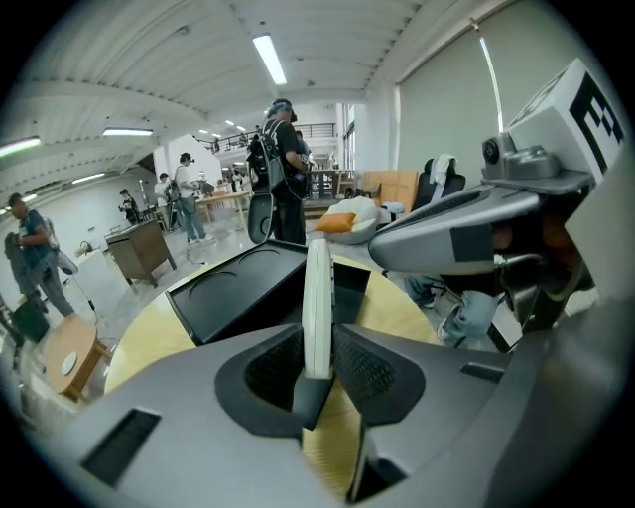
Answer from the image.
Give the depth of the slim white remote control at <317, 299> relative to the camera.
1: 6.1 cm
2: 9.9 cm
2
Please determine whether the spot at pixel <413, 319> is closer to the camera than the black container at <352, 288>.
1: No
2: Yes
2
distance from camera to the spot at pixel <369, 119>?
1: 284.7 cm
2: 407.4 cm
1
